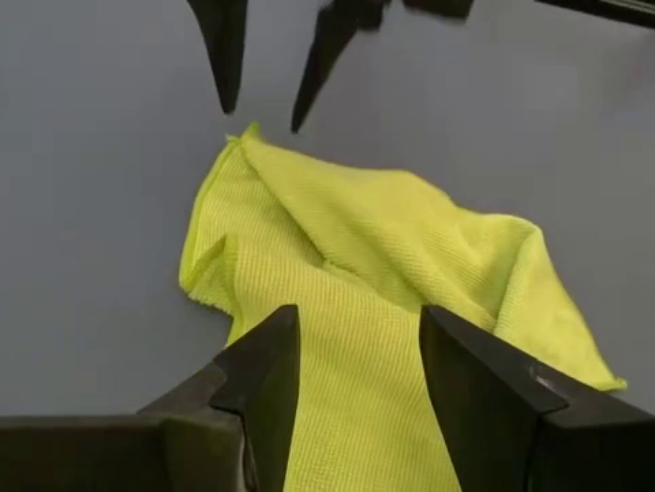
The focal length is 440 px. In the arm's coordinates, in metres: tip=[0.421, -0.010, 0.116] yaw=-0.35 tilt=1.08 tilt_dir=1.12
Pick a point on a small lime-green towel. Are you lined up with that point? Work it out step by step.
Small lime-green towel: pixel (344, 241)
Spot straight below the gripper: (303, 444)
Gap right in the image ≈ 0.015 m
Gap up in the image ≈ 0.093 m
Image right, in the arm's axes = (cos(yaw), sin(yaw)) = (cos(-0.35), sin(-0.35)) = (0.939, -0.343)
Image up, in the arm's axes = (-sin(yaw), cos(yaw)) = (0.343, 0.939)
Move = gap right × image right + gap up × image up = 0.015 × (0.939, -0.343) + 0.093 × (0.343, 0.939) = (0.046, 0.082) m
Target = tip + move = (0.421, -0.010) + (0.046, 0.082) = (0.467, 0.072) m
Length of the move = √(0.046² + 0.082²) = 0.094 m
Lined up (within 0.02 m)? 0.094 ≥ 0.02, so no
